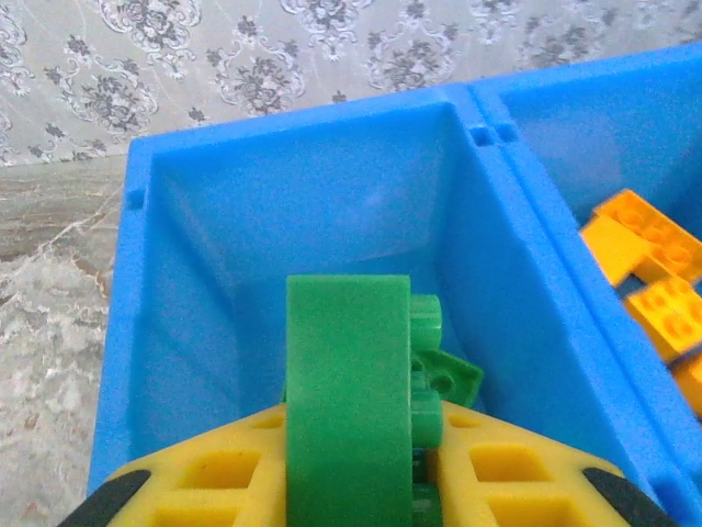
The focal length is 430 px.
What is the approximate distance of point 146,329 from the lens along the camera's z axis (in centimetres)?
14.5

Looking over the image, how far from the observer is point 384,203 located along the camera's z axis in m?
0.23

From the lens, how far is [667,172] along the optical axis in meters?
0.26

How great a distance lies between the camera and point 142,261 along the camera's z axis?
0.503 ft

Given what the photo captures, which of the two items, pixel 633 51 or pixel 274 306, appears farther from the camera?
pixel 633 51

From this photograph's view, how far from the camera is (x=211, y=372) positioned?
0.647 feet

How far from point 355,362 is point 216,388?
15.5 cm

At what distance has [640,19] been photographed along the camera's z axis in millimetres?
313

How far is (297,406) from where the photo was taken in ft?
0.21

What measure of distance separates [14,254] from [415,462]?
1.101 ft

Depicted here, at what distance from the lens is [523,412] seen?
0.18 m

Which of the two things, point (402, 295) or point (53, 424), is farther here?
point (53, 424)

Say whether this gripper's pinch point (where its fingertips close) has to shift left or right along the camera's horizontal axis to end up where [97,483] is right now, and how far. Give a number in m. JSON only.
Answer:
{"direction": "left", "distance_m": 0.070}

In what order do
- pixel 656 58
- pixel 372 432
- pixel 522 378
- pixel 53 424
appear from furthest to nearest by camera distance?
pixel 53 424 → pixel 656 58 → pixel 522 378 → pixel 372 432

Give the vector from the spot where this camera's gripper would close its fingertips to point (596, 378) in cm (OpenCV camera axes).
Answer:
(6.8, -0.2, 3.1)

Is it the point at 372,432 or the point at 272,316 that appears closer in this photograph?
the point at 372,432

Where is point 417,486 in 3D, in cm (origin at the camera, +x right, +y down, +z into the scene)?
(1.1, 3.9, 7.4)

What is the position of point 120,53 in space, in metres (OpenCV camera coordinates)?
(-0.166, -0.148, 0.298)

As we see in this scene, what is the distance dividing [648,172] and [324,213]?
0.647 ft

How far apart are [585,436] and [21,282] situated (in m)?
0.34

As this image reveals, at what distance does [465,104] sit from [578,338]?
0.11 metres

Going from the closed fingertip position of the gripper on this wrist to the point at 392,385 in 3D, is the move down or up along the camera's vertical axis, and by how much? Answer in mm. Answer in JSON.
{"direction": "up", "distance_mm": 16}

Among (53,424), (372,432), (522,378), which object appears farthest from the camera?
(53,424)

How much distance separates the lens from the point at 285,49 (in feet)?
1.01

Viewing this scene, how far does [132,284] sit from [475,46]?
0.29 metres

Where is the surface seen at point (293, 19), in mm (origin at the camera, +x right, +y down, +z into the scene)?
(-43, -167, 291)

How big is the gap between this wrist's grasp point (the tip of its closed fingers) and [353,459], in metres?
0.03
